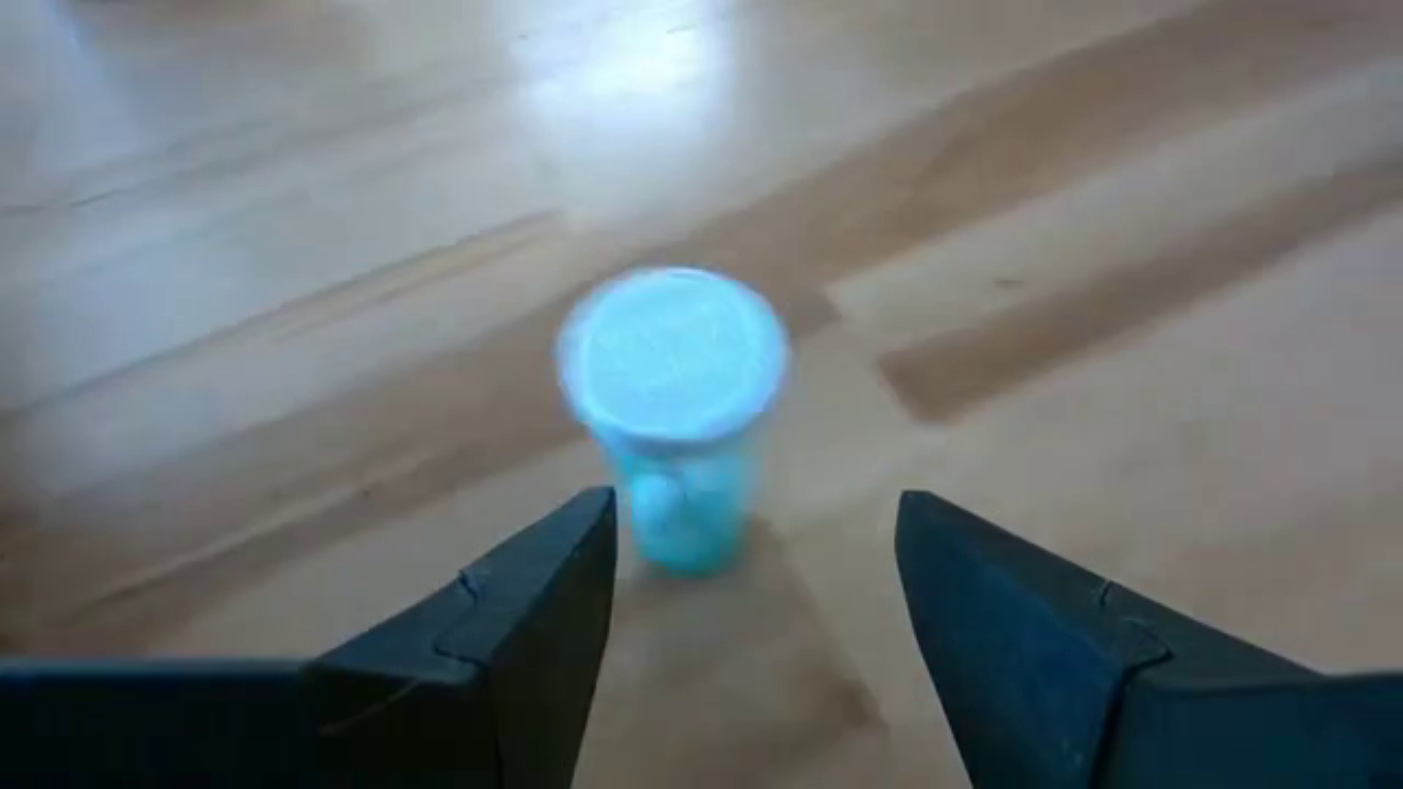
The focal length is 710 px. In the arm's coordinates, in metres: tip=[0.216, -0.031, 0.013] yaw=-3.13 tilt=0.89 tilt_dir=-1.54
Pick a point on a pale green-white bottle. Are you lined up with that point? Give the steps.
Pale green-white bottle: pixel (671, 417)
Going straight down, the gripper lands at: (761, 588)
Offset right in the picture ≈ -0.014 m
Offset up in the picture ≈ 0.006 m
Picture right, in the arm's axes = (cos(yaw), sin(yaw)) = (cos(-3.13), sin(-3.13)) = (-1.000, -0.012)
Picture up, in the arm's axes = (-sin(yaw), cos(yaw)) = (0.012, -1.000)
Move = offset right × picture right + offset up × picture up = -0.014 × (-1.000, -0.012) + 0.006 × (0.012, -1.000) = (0.014, -0.006) m
New position = tip + move = (0.216, -0.031) + (0.014, -0.006) = (0.230, -0.037) m
Length of the move = √(0.014² + (-0.006)²) = 0.015 m
Lined up (within 0.02 m)? 0.015 < 0.02, so yes
